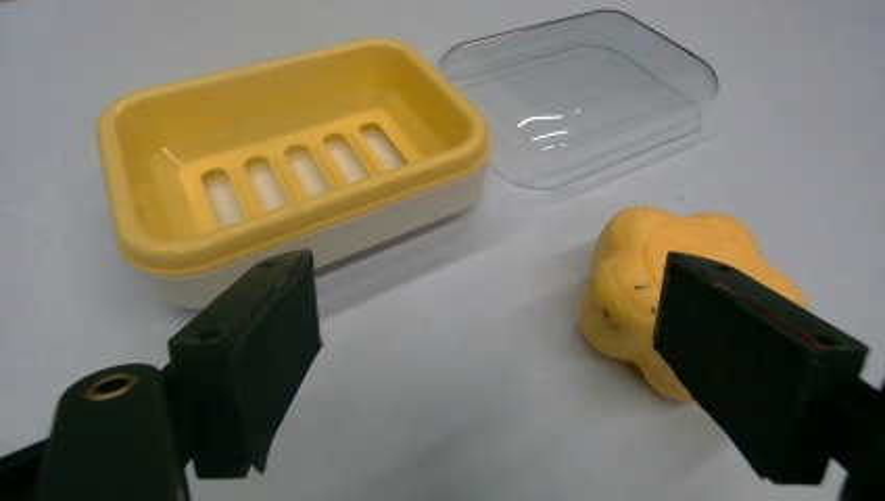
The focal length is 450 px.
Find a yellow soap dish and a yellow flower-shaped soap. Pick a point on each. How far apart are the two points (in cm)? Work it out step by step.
Yellow soap dish: at (293, 172), depth ~ 18.9 cm
Yellow flower-shaped soap: at (627, 289), depth ~ 13.2 cm
Gap across the image ~ 12.4 cm
Depth gap = 18.9 - 13.2 = 5.7 cm
Distance = sqrt(gap across the image**2 + depth gap**2) = sqrt(12.4**2 + 5.7**2) = 13.6 cm
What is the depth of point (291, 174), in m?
0.19
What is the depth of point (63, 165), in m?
0.20
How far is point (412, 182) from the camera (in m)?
0.15
